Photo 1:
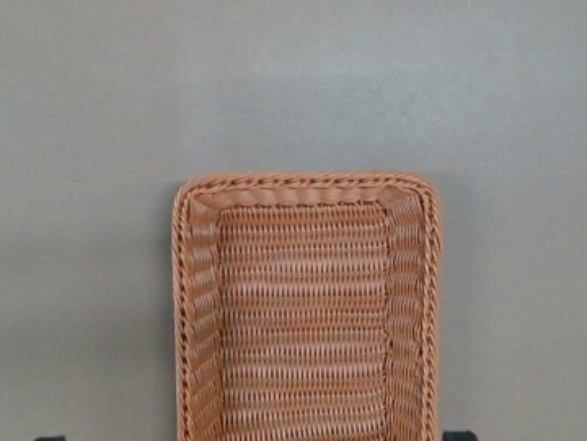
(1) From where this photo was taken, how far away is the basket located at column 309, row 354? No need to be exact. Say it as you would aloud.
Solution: six hundred forty-two millimetres
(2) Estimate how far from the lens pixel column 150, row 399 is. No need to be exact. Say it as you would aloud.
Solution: six hundred forty-two millimetres
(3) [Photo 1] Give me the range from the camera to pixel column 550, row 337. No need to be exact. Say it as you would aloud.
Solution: six hundred forty-eight millimetres
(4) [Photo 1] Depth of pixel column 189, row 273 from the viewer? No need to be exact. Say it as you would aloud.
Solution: five hundred eighty-two millimetres
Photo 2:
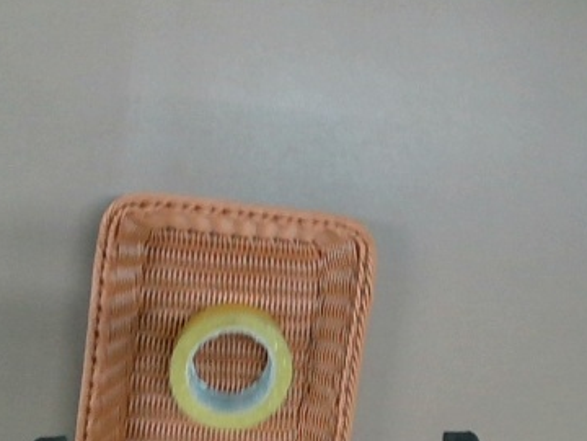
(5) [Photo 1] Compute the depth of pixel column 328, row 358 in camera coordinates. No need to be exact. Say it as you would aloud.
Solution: six hundred forty-three millimetres
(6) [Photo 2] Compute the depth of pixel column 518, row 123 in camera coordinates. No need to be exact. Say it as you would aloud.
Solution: six hundred twenty-eight millimetres
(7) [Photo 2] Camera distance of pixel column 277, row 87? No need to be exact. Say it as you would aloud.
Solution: five hundred ninety-five millimetres
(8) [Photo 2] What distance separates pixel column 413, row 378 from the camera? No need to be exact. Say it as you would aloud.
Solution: six hundred forty-one millimetres
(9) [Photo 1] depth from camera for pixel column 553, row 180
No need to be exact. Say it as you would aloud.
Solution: six hundred twenty-nine millimetres
